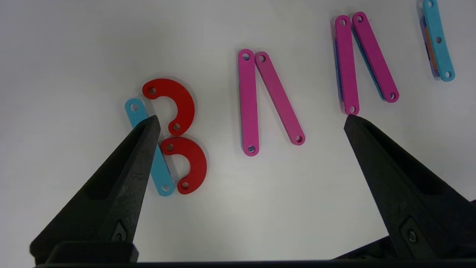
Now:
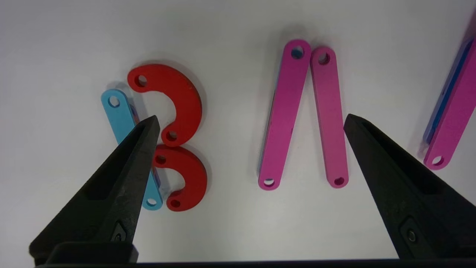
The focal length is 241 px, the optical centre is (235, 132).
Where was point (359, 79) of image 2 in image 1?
[286, 69]
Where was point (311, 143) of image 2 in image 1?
[271, 116]
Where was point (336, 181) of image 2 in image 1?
[297, 140]
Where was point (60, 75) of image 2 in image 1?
[92, 100]
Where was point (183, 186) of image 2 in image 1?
[188, 168]
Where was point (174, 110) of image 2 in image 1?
[176, 108]
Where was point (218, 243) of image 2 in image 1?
[225, 223]
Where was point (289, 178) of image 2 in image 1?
[264, 147]
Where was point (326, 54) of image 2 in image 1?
[263, 56]
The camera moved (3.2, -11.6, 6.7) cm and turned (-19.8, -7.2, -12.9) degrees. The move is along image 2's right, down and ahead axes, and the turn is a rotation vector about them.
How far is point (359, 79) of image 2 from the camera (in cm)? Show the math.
Same point in image 1: (286, 69)
Lens distortion: small
With the camera's turn undone = (286, 69) rotated by (19.8, 7.2, 12.9) degrees = (357, -17)
Shift in y = -17 − 79 = -96 px
Pixels from centre = -17 − 132 = -149 px
Depth = (focal length × move down − pixels from centre × move ahead) ÷ shift = (241 × (-11.6) − (-149) × 6.7) ÷ (-96) = (-2795.6 − (-998.3)) ÷ (-96) = -1797.3 ÷ (-96) = 18.7 cm
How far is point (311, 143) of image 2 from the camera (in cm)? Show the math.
Same point in image 1: (271, 116)
Lens distortion: small
With the camera's turn undone = (271, 116) rotated by (19.8, 7.2, 12.9) degrees = (320, 39)
Shift in y = 39 − 143 = -104 px
Pixels from centre = 39 − 132 = -93 px
Depth = (focal length × move down − pixels from centre × move ahead) ÷ shift = (241 × (-11.6) − (-93) × 6.7) ÷ (-104) = (-2795.6 − (-623.1)) ÷ (-104) = -2172.5 ÷ (-104) = 20.9 cm
